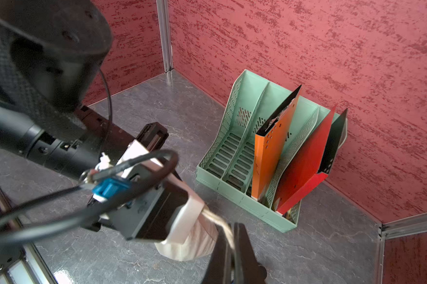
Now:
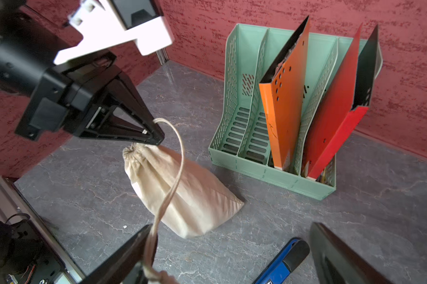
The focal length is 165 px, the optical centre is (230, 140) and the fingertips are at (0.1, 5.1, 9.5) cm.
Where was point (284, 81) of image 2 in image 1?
[274, 134]
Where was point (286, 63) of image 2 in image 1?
[278, 122]
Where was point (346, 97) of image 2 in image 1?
[315, 159]
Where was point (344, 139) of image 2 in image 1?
[309, 191]
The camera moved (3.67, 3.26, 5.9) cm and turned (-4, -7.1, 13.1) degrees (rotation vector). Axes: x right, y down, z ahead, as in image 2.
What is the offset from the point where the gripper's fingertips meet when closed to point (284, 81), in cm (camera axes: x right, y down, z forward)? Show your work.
In image 1: (274, 134)
Lens distortion: small, but non-square pixels can throw off triangulation
Estimated depth ≈ 27.8 cm
Right of the camera ≈ 9.0 cm
Down from the camera ≈ -9.4 cm
From the fingertips = (right, down, depth) − fingertips = (9.0, -9.4, 27.8) − (0.1, 5.1, 9.5) = (8.9, -14.5, 18.3) cm
If I closed now, would that point be between the fingertips? no
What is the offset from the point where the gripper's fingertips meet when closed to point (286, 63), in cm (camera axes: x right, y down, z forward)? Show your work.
In image 1: (278, 122)
Lens distortion: small, but non-square pixels can throw off triangulation
Estimated depth ≈ 26.6 cm
Right of the camera ≈ 9.0 cm
Down from the camera ≈ -11.6 cm
From the fingertips = (right, down, depth) − fingertips = (9.0, -11.6, 26.6) − (0.1, 5.1, 9.5) = (8.9, -16.7, 17.1) cm
If I closed now, would that point be between the fingertips? no
